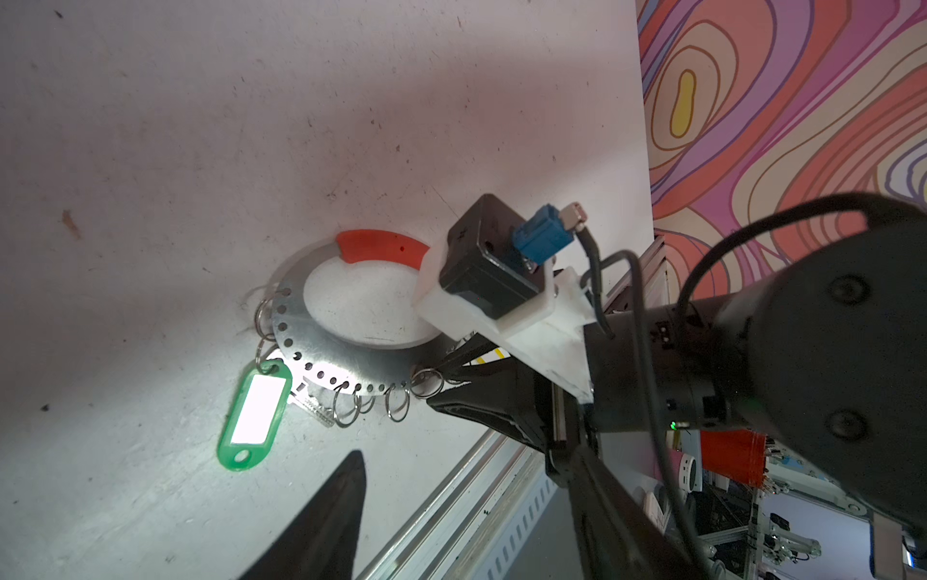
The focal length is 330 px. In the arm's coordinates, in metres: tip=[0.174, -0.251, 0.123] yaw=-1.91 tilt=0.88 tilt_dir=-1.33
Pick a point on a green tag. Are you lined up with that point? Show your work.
Green tag: at (259, 407)
Where the gripper would land if it went straight down: (311, 382)
Error right in the image ≈ -0.025 m
Error up in the image ≈ -0.005 m
Image right, in the arm's axes = (cos(yaw), sin(yaw)) = (cos(-1.91), sin(-1.91)) = (-0.333, -0.943)
Image up, in the arm's axes = (-sin(yaw), cos(yaw)) = (0.943, -0.333)
Move = error right × image right + error up × image up = -0.025 × (-0.333, -0.943) + (-0.005) × (0.943, -0.333) = (0.004, 0.025) m
Target = tip + move = (0.174, -0.251) + (0.004, 0.025) = (0.178, -0.226) m
Length of the move = √(0.004² + 0.025²) = 0.025 m
Lined up (within 0.02 m)? 0.025 ≥ 0.02, so no
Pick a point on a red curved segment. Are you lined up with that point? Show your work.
Red curved segment: at (365, 244)
Where the gripper would land if it went straight down: (311, 382)
Error right in the image ≈ 0.032 m
Error up in the image ≈ 0.071 m
Image right, in the arm's axes = (cos(yaw), sin(yaw)) = (cos(-1.91), sin(-1.91)) = (-0.333, -0.943)
Image up, in the arm's axes = (-sin(yaw), cos(yaw)) = (0.943, -0.333)
Move = error right × image right + error up × image up = 0.032 × (-0.333, -0.943) + 0.071 × (0.943, -0.333) = (0.056, -0.054) m
Target = tip + move = (0.174, -0.251) + (0.056, -0.054) = (0.230, -0.305) m
Length of the move = √(0.056² + (-0.054)²) = 0.078 m
Lined up (within 0.02 m)? 0.078 ≥ 0.02, so no
